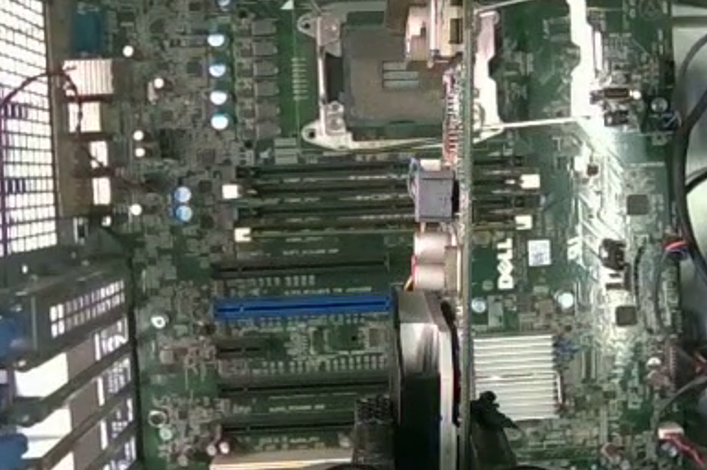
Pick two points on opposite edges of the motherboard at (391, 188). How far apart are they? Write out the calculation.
Physical size: about 29.2 cm
Edges: (87, 203), (663, 175)
Size in pixels = sqrt((663 - 87)^2 + (203 - 175)^2) = 577 px
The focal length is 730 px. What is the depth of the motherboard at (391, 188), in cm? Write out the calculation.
Depth = focal length * physical size / size in pixels = 730 * 29.2 / 577 = 36.9 cm
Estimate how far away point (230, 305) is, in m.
0.370
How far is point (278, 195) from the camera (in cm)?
36.8
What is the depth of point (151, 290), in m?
0.372
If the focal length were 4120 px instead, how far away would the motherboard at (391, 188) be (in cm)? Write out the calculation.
Depth = focal length * physical size / size in pixels = 4120 * 29.2 / 577 = 208.5 cm
